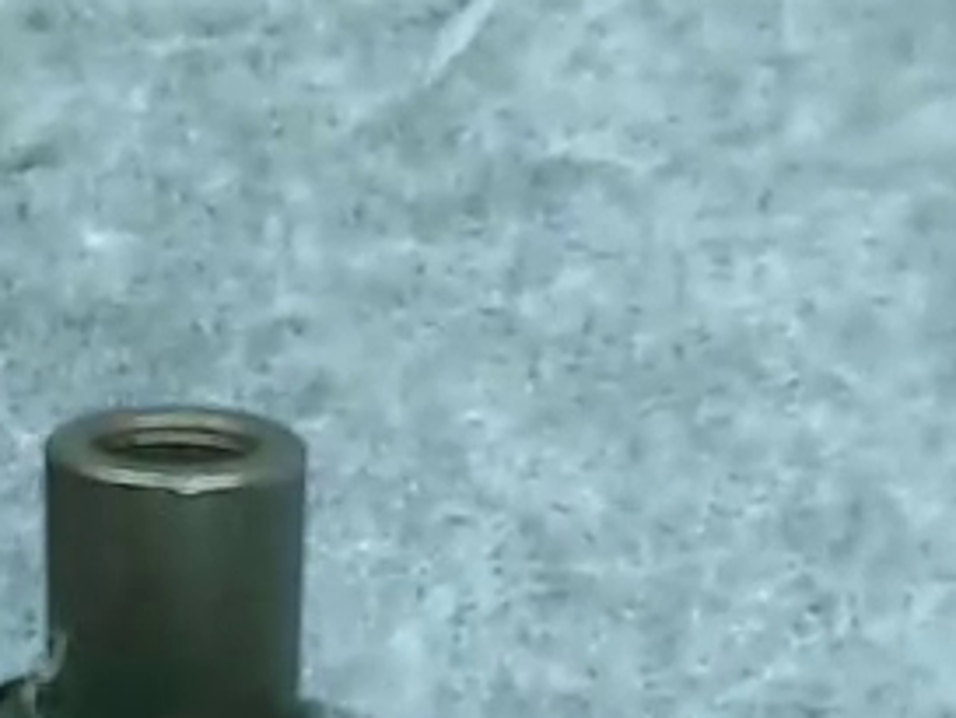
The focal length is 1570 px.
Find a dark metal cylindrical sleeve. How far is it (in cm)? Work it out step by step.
Position in the image: (176, 506)
Opposite edges: (50, 675), (299, 675)
Size in pixels = 299 − 50 = 249 px
Actual size ≈ 1.8 cm
Depth = focal length × actual size ÷ size in pixels = 1570 × 1.8 ÷ 249 = 11.3 cm
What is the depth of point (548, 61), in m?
0.16
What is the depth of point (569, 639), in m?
0.15
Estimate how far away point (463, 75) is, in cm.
16.0
